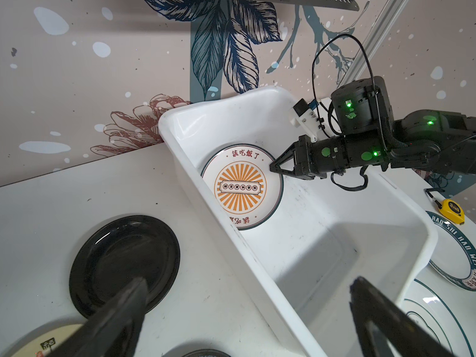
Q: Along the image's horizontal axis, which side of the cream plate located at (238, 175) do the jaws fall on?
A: right
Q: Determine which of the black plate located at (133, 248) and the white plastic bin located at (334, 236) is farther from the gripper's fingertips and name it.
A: white plastic bin
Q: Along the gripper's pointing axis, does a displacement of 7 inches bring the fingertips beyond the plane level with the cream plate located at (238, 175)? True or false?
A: False.
